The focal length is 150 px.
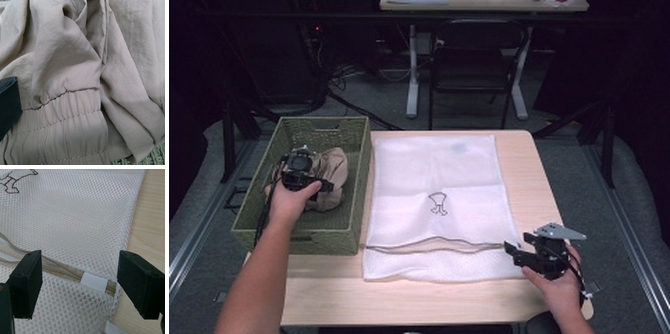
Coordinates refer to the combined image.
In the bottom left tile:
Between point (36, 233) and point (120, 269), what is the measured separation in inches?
4.95

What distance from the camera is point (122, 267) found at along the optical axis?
0.324 ft

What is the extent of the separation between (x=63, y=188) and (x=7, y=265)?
0.151 m

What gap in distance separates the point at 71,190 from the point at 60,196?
0.068ft

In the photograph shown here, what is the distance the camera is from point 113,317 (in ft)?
0.456

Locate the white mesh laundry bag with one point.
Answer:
(59, 213)

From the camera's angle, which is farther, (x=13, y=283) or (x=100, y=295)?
(x=100, y=295)

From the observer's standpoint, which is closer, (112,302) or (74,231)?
(112,302)

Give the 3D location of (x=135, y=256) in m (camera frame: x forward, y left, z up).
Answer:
(0.095, -0.032, -0.003)

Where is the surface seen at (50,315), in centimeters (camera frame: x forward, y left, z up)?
(13.1, 2.9, -5.7)

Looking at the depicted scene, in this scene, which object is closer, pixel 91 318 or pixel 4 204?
pixel 91 318

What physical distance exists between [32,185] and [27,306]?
22.7 centimetres

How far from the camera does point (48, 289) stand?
0.467 feet

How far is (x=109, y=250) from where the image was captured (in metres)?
0.173

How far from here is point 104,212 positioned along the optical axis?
208mm

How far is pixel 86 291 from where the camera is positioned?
139 mm

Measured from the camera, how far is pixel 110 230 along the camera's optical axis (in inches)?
7.50

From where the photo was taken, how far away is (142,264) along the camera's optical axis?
0.085 meters
